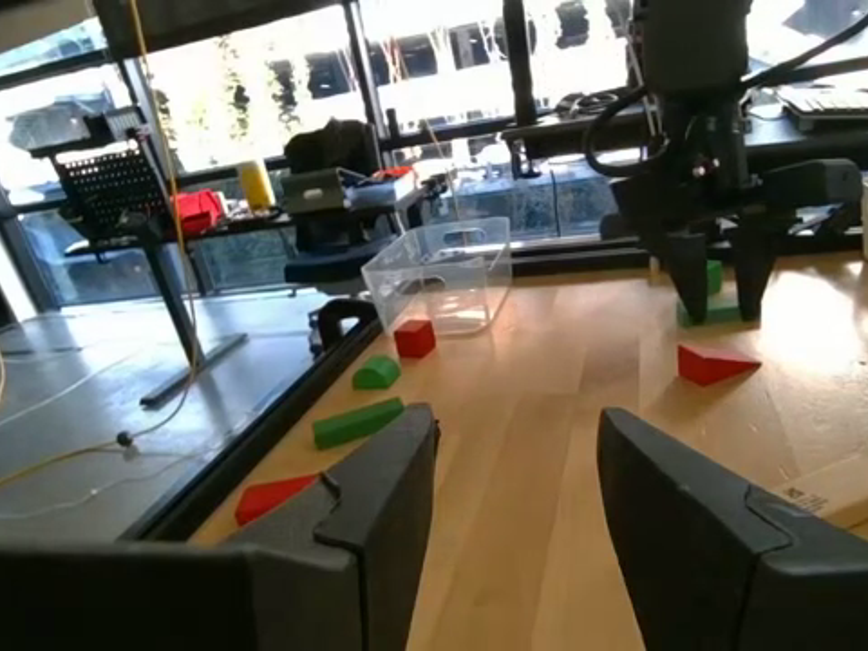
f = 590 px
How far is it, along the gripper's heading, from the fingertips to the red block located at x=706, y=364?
Roughly 329mm ahead of the tips.
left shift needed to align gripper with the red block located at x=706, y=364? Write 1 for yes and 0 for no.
0
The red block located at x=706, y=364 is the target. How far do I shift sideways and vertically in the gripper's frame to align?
Go 179mm right and 126mm down.
